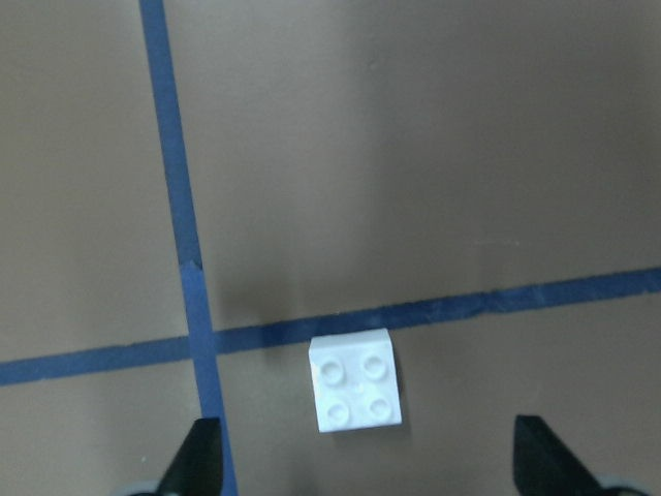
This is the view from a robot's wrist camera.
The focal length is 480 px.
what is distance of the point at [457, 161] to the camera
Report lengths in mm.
It's 196 mm away.
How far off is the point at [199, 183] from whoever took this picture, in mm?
It's about 199 mm away.
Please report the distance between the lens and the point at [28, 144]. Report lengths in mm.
It's about 200 mm away.
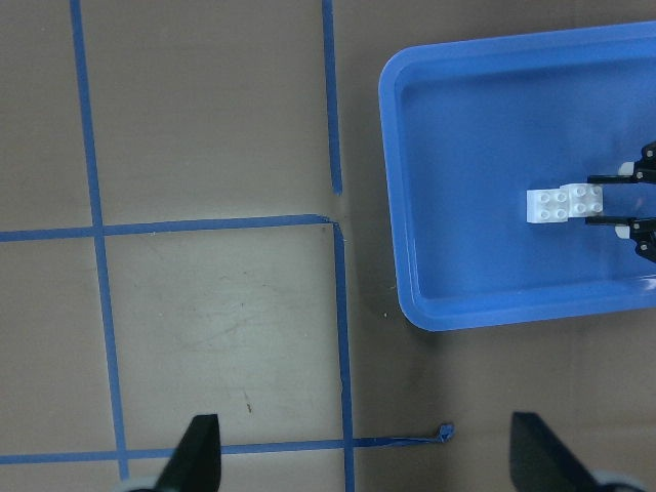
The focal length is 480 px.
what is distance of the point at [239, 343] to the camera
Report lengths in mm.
It's 493 mm away.
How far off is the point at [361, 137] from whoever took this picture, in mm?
It's about 470 mm away.
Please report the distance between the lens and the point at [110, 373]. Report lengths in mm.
It's about 495 mm away.
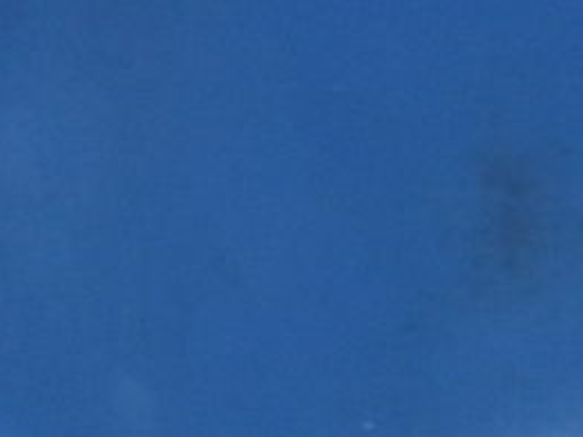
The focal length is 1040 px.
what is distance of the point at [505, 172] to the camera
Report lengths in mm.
It's 177 mm away.
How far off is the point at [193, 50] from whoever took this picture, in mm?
It's about 177 mm away.
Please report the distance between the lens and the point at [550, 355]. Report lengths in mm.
It's about 178 mm away.
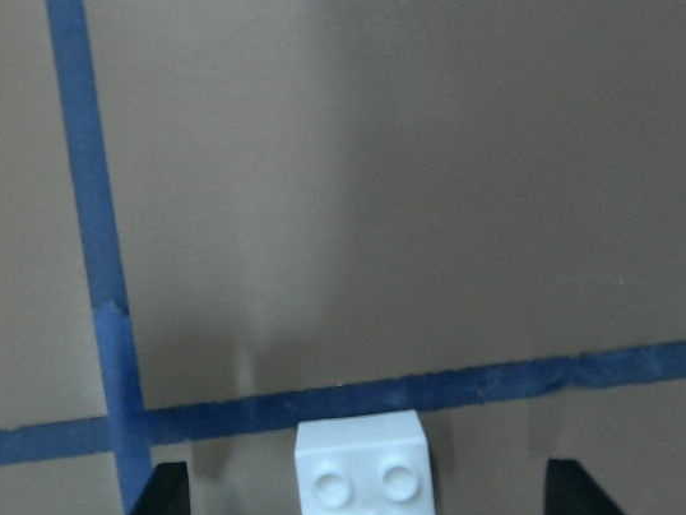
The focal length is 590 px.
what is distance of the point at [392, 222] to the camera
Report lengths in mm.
It's 157 mm away.
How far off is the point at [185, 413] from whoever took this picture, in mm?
It's about 160 mm away.
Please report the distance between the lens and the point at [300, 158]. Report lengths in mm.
It's about 155 mm away.
